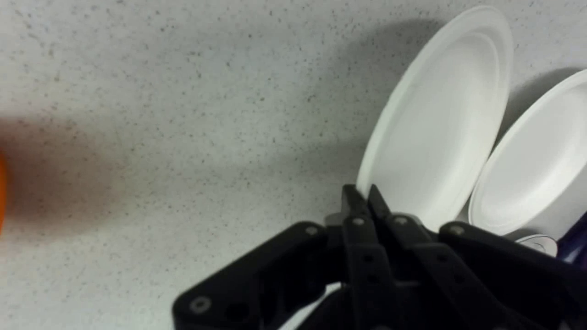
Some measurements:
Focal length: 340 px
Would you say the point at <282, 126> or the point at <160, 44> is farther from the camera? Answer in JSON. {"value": "point at <282, 126>"}
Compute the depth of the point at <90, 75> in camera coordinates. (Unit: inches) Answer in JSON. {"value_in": 6.7}
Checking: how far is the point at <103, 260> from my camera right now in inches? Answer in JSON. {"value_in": 9.1}
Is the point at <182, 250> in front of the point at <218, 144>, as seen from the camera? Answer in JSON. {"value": false}
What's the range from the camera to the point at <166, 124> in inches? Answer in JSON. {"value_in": 7.8}
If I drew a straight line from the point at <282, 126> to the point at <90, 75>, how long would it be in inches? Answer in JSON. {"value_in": 4.4}
